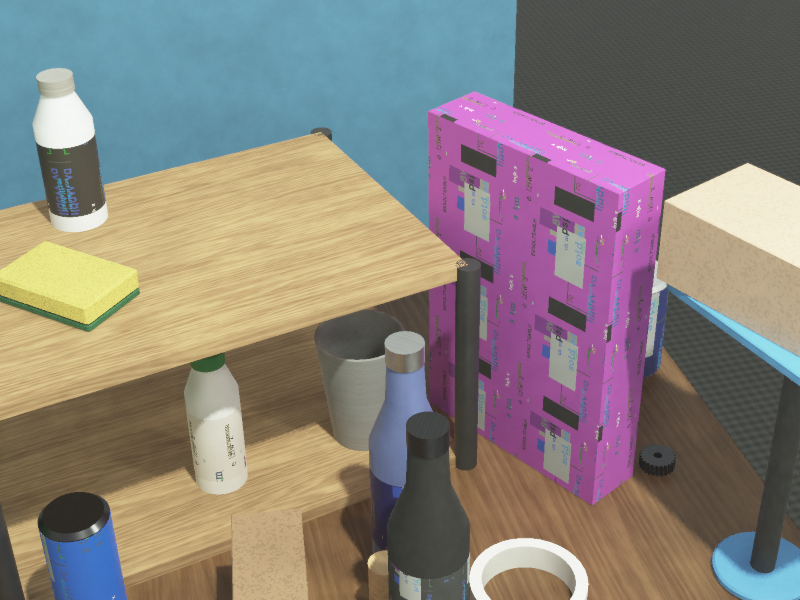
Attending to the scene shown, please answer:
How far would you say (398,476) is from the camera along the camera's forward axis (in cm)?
99.5

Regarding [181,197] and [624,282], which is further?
[181,197]

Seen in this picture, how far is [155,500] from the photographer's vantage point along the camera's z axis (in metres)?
1.144

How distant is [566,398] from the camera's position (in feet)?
3.656

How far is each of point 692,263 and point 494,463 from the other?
334mm

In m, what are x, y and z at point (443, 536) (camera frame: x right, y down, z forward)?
(0.030, 0.166, 0.904)

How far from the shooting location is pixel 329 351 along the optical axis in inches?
46.88

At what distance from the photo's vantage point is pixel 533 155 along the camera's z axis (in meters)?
1.028

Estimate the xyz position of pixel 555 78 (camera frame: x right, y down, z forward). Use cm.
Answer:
(41.2, -58.7, 341.7)

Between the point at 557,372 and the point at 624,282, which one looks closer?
the point at 624,282

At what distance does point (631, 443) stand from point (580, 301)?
6.74 inches

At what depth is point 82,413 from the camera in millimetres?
1250

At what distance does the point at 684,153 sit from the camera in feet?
9.981

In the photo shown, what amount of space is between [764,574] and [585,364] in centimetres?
22.6

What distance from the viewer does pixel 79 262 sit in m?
1.046

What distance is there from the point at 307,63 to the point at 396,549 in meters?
0.883

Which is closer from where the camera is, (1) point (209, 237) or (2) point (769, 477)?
(2) point (769, 477)
